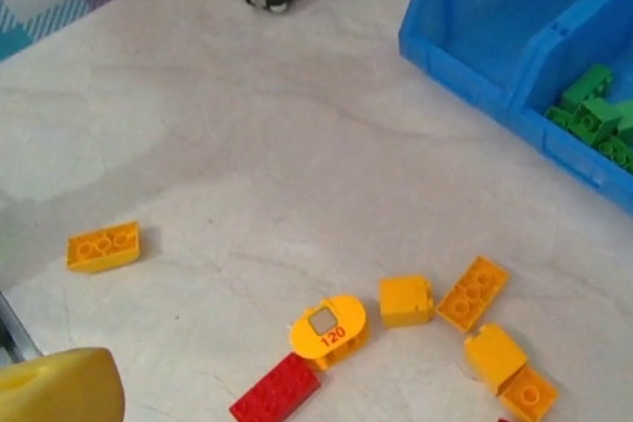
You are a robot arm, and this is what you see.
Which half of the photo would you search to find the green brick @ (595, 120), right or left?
right
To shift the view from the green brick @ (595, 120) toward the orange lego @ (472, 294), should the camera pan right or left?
left
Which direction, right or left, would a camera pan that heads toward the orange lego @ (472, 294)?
right
